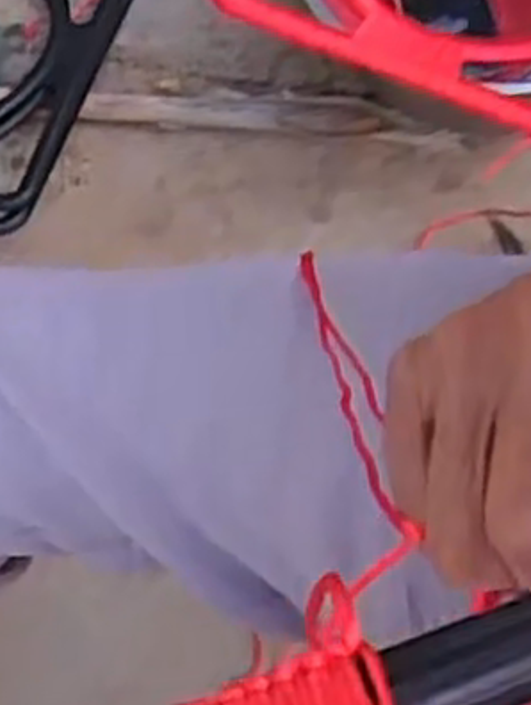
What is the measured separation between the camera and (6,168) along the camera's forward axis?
1064 mm

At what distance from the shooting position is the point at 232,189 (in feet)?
3.373

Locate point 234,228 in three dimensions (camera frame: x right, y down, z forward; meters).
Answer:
(-0.025, -0.101, 1.023)

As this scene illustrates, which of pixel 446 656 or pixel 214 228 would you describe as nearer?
pixel 446 656

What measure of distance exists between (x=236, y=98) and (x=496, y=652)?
2.808 ft

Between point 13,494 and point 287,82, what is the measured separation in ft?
2.003

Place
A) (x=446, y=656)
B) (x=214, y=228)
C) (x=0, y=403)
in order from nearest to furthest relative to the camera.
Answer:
(x=446, y=656) → (x=0, y=403) → (x=214, y=228)

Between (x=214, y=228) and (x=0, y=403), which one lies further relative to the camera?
(x=214, y=228)

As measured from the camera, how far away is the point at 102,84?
1.078m

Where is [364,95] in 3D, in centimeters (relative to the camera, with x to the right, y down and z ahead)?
(8.2, -21.4, 103.7)

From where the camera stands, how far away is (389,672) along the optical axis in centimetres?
21.9

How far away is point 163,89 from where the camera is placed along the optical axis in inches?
41.81

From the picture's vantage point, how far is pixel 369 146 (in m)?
1.021

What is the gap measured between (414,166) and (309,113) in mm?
97

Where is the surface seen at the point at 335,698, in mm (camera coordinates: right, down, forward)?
(12, 56, 214)

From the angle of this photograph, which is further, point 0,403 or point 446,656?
point 0,403

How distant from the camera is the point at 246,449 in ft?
1.659

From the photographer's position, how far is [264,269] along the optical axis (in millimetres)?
538

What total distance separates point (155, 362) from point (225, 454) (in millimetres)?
46

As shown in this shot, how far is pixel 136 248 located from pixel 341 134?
19.1 centimetres

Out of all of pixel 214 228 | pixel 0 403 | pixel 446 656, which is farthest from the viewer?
pixel 214 228

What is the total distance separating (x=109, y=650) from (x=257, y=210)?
1.198ft

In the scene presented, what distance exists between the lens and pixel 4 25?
1110 millimetres
